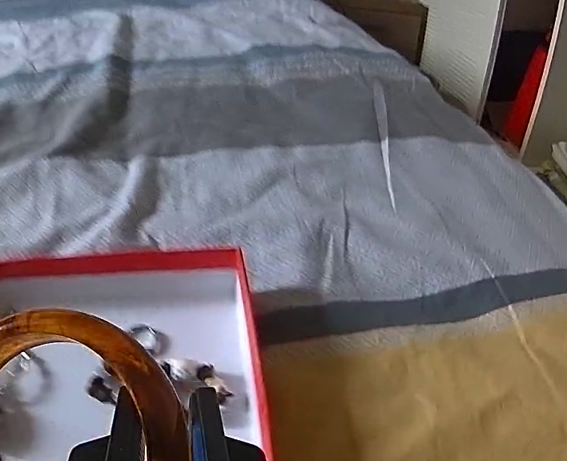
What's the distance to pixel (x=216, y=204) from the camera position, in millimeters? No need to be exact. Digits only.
358
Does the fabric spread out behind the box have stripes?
Yes, it does.
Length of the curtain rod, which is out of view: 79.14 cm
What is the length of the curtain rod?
The curtain rod is 79.14 cm long.
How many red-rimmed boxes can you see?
Just one.
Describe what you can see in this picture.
A gripper holds a glossy brown, curved ring-like object over a red-rimmed box with a white inside holding small jewellery-like items, with a striped grey, blue and yellow bedspread behind it.
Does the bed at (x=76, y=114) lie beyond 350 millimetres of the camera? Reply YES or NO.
YES
